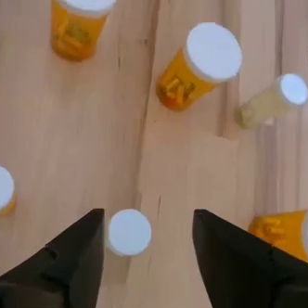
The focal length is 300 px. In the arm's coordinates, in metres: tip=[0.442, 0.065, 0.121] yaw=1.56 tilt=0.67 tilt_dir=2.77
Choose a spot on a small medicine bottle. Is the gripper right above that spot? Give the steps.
Small medicine bottle: at (130, 231)
Where the gripper would land: (111, 231)
Gap right in the picture ≈ 0.012 m
Gap up in the picture ≈ 0.000 m
Picture right, in the arm's axes = (cos(yaw), sin(yaw)) = (cos(1.56), sin(1.56)) = (0.011, 1.000)
Picture up, in the arm's axes = (-sin(yaw), cos(yaw)) = (-1.000, 0.011)
Move = gap right × picture right + gap up × picture up = 0.012 × (0.011, 1.000) + 0.000 × (-1.000, 0.011) = (0.000, 0.012) m
Goal = tip + move = (0.442, 0.065) + (0.000, 0.012) = (0.442, 0.077) m
Length of the move = √(0.000² + 0.012²) = 0.012 m
Lined up (within 0.02 m)? 0.012 < 0.02, so yes
